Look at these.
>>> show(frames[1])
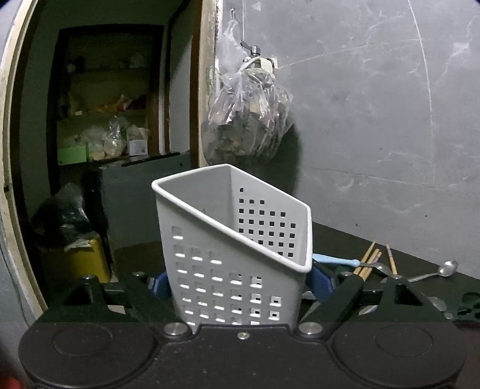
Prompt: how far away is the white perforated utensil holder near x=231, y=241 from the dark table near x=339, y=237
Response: ~44.5 centimetres

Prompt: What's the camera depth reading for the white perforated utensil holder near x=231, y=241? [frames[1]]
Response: ~10.6 centimetres

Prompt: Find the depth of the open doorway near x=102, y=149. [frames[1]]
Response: ~162.4 centimetres

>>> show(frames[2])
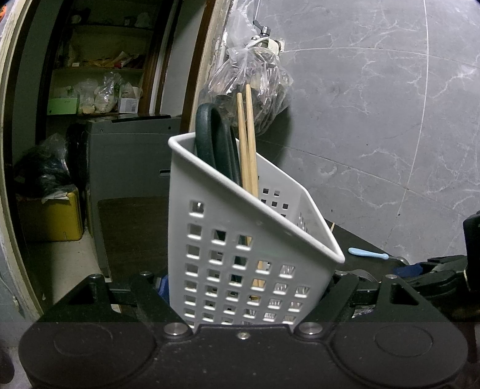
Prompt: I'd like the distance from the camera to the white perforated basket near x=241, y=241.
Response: ~10.0 centimetres

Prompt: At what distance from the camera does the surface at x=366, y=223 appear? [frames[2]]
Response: ~46.2 centimetres

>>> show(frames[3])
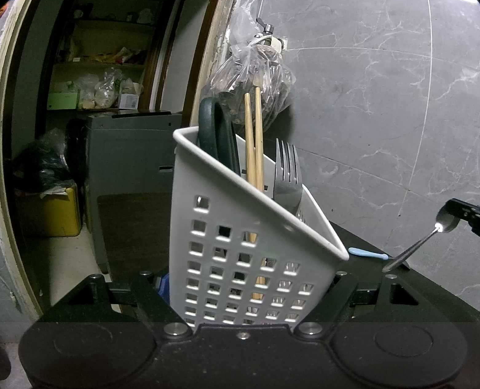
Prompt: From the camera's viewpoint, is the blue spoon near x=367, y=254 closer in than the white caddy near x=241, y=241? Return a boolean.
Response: false

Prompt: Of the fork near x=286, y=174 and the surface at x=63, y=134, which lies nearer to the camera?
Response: the fork near x=286, y=174

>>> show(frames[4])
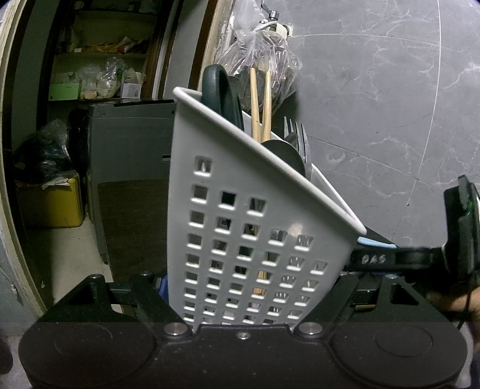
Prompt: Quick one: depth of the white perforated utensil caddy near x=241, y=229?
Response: ~8.6 centimetres

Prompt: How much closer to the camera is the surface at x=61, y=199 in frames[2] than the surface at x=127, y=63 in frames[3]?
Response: 31.2 centimetres

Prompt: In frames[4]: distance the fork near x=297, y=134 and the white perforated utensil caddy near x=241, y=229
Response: ~12.8 centimetres

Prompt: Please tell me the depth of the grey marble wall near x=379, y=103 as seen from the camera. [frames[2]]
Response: ~41.2 centimetres

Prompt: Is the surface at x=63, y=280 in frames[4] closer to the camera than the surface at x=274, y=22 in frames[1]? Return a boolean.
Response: false

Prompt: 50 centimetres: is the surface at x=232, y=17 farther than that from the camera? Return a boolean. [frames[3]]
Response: true

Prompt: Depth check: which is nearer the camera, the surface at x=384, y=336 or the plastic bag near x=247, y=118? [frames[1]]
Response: the surface at x=384, y=336

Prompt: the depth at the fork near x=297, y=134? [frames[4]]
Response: ~18.5 centimetres

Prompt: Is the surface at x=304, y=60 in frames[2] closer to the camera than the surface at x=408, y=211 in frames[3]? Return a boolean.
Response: false

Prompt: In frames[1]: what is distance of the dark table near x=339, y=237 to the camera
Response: ~48.0 centimetres

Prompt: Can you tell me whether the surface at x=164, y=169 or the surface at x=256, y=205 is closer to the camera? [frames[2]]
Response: the surface at x=256, y=205

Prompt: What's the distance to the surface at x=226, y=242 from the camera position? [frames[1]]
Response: ~10.6 centimetres

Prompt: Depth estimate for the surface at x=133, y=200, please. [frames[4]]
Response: ~36.4 centimetres

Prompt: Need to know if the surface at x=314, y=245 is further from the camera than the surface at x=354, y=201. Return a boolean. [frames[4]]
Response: false

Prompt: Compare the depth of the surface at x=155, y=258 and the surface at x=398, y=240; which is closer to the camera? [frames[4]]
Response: the surface at x=155, y=258

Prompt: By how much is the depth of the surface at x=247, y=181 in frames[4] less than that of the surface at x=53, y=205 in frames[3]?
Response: 106.0 centimetres

